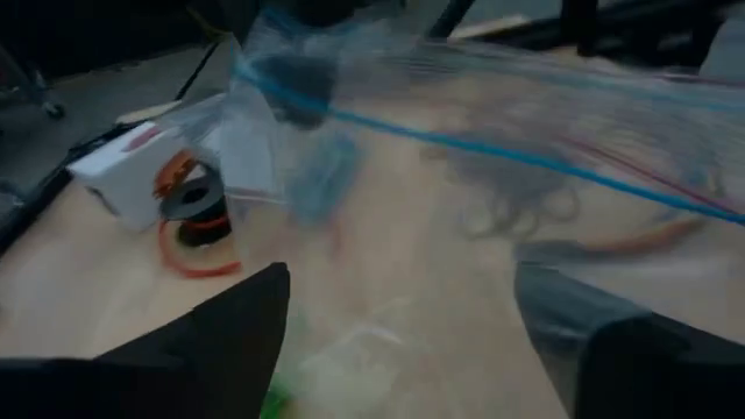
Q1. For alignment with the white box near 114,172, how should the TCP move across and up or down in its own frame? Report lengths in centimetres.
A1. left: 25.2 / down: 2.8

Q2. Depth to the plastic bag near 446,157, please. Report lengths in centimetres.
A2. 36.9

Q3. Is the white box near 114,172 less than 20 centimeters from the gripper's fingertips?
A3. no

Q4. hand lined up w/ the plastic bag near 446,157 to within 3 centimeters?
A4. no

